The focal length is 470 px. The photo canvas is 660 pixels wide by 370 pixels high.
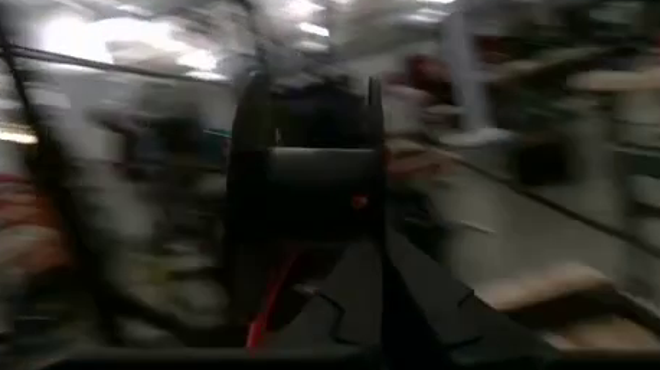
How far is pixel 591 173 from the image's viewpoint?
3.932 m

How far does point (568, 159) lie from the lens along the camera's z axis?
3.983 m

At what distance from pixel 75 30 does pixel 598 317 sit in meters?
4.570

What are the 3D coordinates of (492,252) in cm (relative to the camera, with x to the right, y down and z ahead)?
(104.3, 43.4, 298.8)

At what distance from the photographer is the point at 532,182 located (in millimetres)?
4074

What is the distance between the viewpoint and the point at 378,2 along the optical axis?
4372 mm

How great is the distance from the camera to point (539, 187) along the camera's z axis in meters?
3.987

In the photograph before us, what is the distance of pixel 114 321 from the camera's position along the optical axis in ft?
2.205

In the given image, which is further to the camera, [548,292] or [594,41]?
[594,41]

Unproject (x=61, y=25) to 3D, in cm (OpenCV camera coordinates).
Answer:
(-235.4, -140.2, 404.0)

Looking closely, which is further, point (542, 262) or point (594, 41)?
point (594, 41)

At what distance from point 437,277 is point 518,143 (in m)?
4.388

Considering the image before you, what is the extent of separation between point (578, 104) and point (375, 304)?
4493 mm

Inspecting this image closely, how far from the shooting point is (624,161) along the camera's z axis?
1823 mm

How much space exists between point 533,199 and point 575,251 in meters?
1.138

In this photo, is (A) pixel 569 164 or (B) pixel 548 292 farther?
(A) pixel 569 164

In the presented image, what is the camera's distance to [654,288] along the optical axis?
204.6cm

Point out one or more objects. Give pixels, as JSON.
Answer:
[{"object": "dark spool", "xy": [307, 166]}, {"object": "red strand", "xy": [270, 303]}]
